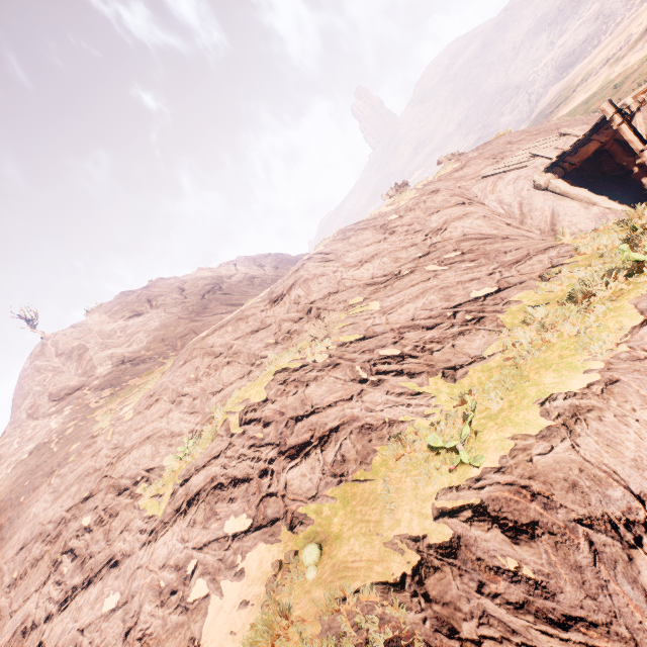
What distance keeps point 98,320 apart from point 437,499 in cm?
3394

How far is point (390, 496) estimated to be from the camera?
164 inches

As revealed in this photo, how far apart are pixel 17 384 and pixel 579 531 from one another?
3686 cm

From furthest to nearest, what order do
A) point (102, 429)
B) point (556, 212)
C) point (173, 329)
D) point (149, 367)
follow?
1. point (173, 329)
2. point (149, 367)
3. point (102, 429)
4. point (556, 212)

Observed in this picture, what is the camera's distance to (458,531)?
3285mm

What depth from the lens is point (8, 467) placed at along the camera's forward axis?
54.1 feet

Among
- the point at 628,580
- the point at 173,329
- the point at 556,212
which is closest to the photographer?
the point at 628,580

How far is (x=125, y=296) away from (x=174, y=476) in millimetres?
30268

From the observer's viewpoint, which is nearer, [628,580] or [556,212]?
[628,580]

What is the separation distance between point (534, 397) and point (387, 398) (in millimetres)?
2481

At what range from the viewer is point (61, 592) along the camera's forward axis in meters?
7.12

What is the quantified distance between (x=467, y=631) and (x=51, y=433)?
71.8 ft

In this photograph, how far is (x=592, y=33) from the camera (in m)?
72.1

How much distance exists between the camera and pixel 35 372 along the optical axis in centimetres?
2653

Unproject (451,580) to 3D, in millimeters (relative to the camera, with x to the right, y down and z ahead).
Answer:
(1205, 2425, 3049)

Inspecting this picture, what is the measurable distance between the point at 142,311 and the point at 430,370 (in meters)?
30.9

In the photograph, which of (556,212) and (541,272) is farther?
(556,212)

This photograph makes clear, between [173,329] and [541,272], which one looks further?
[173,329]

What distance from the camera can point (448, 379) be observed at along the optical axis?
5734 mm

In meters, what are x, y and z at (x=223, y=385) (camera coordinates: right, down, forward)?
(-3.11, 1.94, 10.09)

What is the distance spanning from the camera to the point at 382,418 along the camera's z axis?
5.61 meters

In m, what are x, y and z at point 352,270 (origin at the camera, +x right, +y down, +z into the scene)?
(1.01, -1.86, 11.34)

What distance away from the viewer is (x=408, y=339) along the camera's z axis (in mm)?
7059
